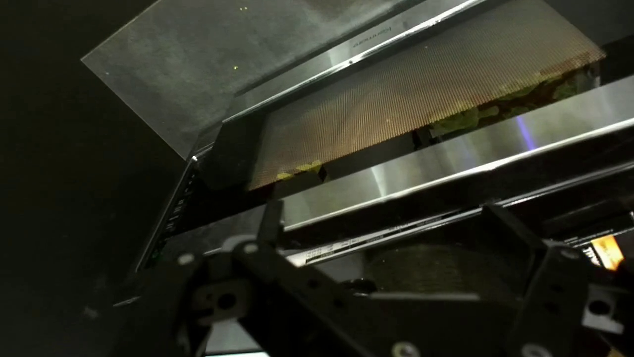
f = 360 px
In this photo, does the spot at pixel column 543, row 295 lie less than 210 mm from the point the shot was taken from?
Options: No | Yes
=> Yes
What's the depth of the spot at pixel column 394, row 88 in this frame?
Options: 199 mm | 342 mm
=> 342 mm
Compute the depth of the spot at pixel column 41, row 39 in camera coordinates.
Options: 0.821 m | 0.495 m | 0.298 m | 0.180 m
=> 0.495 m
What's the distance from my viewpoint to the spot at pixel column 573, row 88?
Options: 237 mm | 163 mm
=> 237 mm
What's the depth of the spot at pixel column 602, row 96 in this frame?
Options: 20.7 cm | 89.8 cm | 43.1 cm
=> 20.7 cm
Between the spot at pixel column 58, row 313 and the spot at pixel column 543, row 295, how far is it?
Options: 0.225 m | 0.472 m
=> 0.472 m
